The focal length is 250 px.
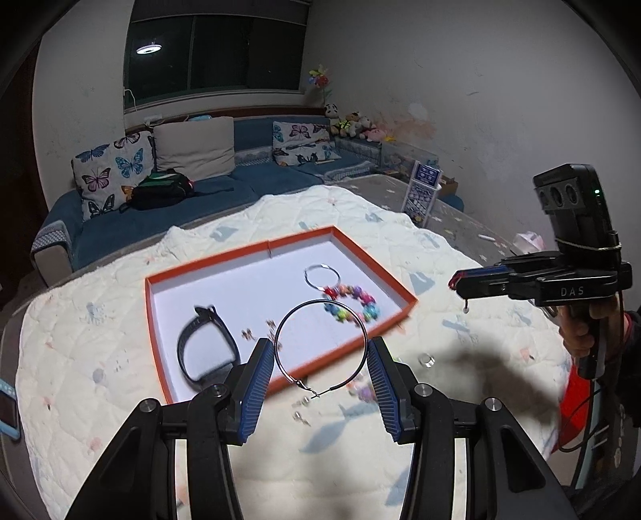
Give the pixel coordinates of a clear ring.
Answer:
(428, 358)

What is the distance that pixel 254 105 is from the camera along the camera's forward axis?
2103 millimetres

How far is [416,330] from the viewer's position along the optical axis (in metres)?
0.29

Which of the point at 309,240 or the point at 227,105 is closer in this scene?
the point at 309,240

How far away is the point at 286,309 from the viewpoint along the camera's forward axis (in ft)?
0.97

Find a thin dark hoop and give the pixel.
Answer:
(321, 346)

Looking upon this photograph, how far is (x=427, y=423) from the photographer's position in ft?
0.20

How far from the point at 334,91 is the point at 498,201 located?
195.6cm

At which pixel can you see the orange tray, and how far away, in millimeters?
(405, 294), 312 millimeters

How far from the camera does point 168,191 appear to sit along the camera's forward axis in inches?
44.33

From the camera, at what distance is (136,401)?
17.3 cm

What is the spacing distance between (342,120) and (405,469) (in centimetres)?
260.4

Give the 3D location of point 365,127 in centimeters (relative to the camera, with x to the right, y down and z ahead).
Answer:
(41.5, -140.4, 195.0)

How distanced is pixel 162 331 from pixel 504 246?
0.76 metres

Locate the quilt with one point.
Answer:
(100, 280)

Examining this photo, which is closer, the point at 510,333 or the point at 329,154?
the point at 510,333

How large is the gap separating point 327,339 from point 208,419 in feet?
0.71

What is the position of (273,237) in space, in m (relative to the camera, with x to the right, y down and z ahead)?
(-0.080, -0.067, 0.403)

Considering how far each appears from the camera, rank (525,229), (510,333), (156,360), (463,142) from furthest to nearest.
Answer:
(463,142)
(525,229)
(510,333)
(156,360)

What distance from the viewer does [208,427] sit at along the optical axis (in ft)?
0.19

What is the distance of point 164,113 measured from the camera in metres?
1.51
